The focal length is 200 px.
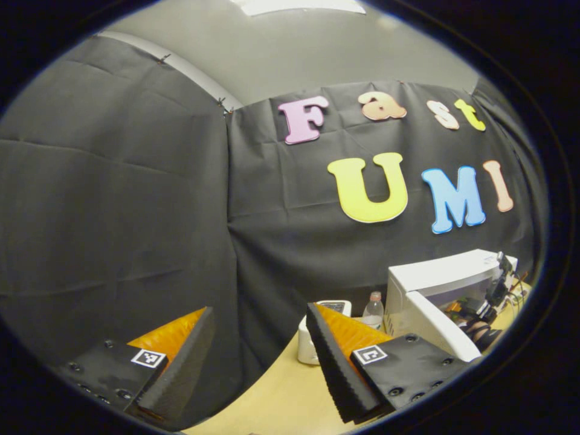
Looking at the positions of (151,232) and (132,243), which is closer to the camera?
(132,243)

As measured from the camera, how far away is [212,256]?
742 millimetres

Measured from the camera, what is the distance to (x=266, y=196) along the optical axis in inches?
35.71

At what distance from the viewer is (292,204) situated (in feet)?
2.835

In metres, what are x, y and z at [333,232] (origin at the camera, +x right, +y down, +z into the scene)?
(0.185, 0.069, 0.793)

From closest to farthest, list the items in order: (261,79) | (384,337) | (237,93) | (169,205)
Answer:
(384,337) → (169,205) → (261,79) → (237,93)

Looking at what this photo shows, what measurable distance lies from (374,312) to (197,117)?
121.1 cm

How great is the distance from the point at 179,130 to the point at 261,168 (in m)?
0.461

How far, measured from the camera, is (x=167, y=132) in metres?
0.611

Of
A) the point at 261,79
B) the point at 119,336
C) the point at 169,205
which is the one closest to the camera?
the point at 119,336

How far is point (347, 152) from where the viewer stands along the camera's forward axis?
2.776 feet

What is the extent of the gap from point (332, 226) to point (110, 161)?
0.870 meters

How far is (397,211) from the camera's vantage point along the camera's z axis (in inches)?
28.83

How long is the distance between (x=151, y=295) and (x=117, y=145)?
0.575m

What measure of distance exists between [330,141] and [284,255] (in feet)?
2.174

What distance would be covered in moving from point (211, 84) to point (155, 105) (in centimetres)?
178.7

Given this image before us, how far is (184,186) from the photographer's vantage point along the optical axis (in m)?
0.672

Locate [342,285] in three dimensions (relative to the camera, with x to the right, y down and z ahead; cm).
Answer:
(23.1, 32.1, 75.4)

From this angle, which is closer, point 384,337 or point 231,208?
point 384,337

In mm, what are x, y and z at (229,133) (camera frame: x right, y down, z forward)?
(-362, -610, 1068)

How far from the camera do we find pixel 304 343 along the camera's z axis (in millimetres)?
414

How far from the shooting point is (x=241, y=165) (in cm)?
98.4
